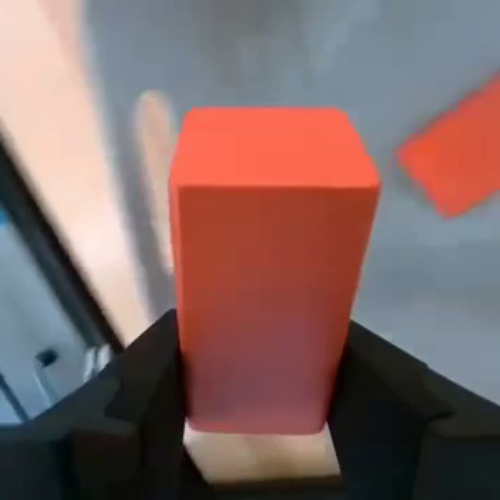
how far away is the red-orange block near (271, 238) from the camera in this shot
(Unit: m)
0.069 m.
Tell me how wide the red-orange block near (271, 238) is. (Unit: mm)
30 mm.
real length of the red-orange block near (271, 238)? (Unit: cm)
6.6 cm.
